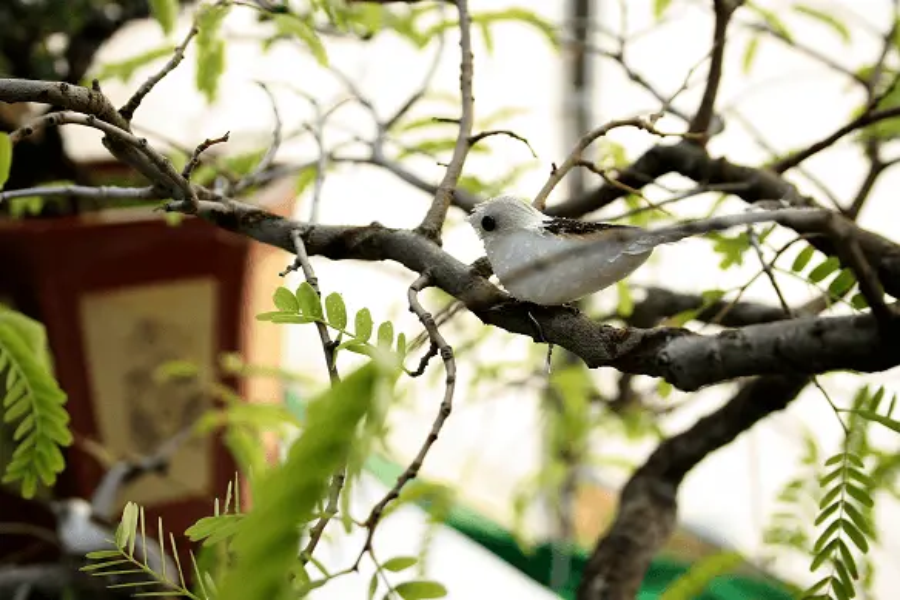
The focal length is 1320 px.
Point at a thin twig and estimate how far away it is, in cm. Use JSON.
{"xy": [439, 418], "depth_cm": 46.3}
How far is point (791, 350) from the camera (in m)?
0.470
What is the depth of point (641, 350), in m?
0.498
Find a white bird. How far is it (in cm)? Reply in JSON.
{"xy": [572, 249], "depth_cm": 47.1}
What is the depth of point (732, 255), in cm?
64.1
